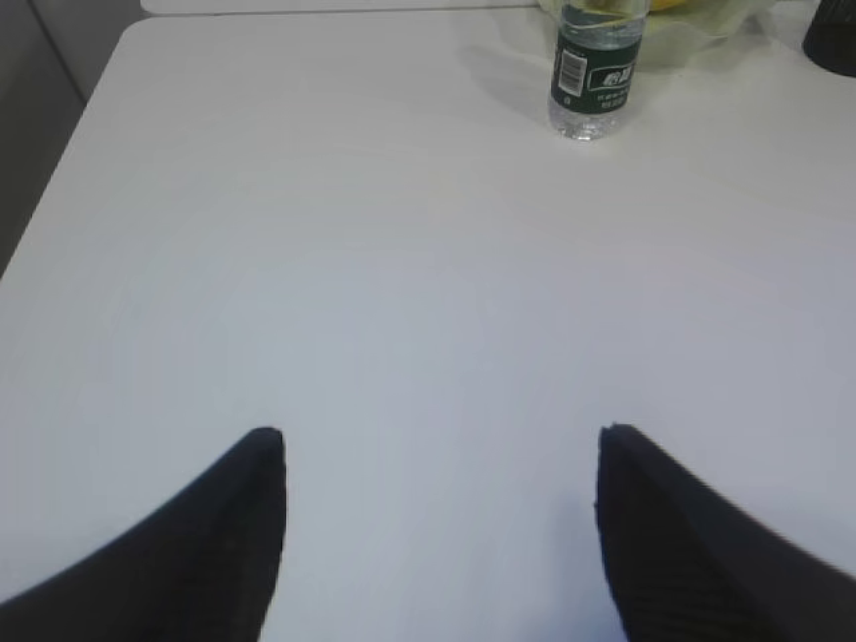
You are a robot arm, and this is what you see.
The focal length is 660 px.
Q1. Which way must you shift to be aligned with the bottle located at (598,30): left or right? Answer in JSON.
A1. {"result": "right"}

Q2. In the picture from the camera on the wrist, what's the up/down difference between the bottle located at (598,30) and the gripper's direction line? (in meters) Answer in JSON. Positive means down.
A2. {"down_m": -0.082}

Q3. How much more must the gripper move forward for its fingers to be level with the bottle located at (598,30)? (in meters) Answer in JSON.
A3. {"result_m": 0.391}

